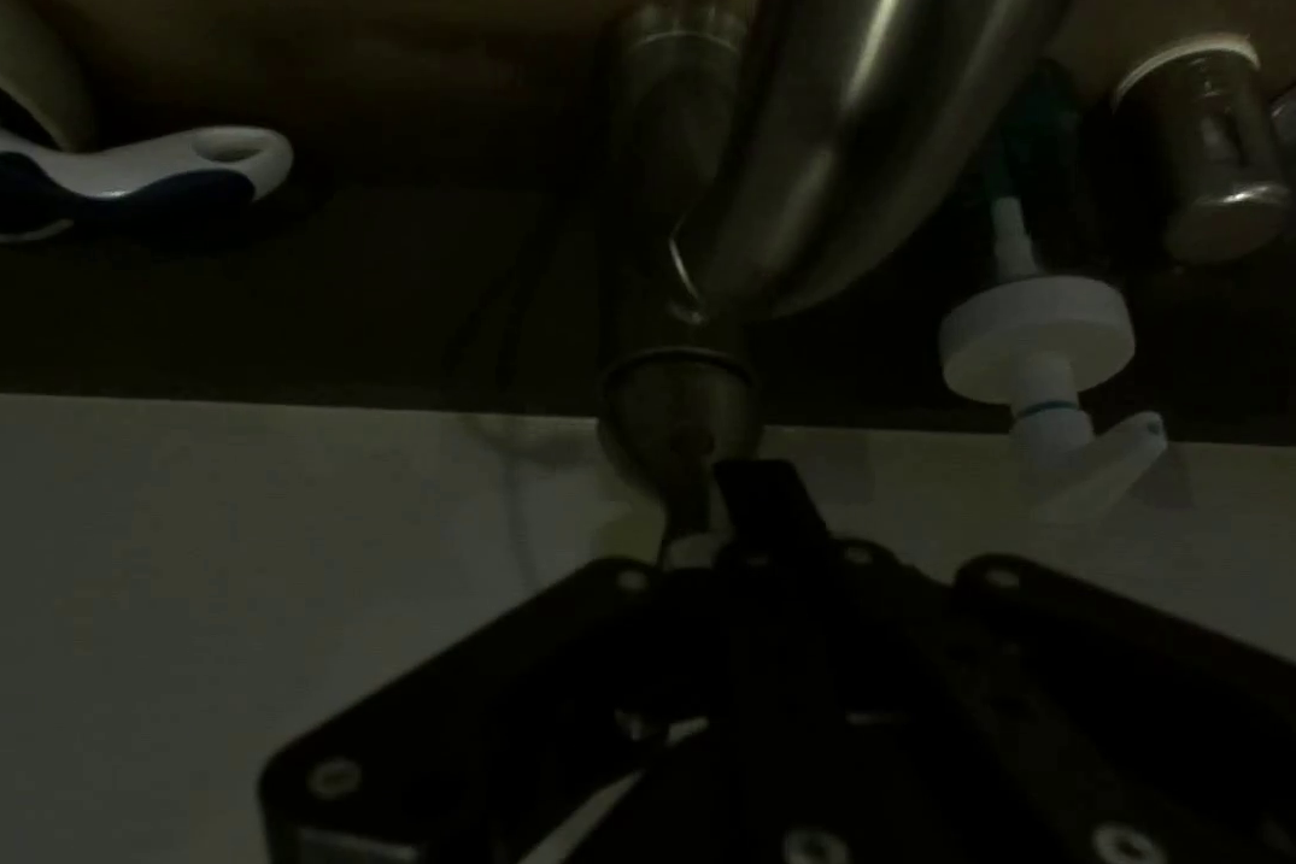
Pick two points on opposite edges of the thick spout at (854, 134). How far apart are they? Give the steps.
Real size: about 3.3 cm
Opposite edges: (745, 60), (943, 195)
Size in pixels = sqrt((943 - 745)^2 + (195 - 60)^2) = 240 px
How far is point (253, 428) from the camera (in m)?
0.38
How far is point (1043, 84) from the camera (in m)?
0.32
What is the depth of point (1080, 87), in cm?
32.7
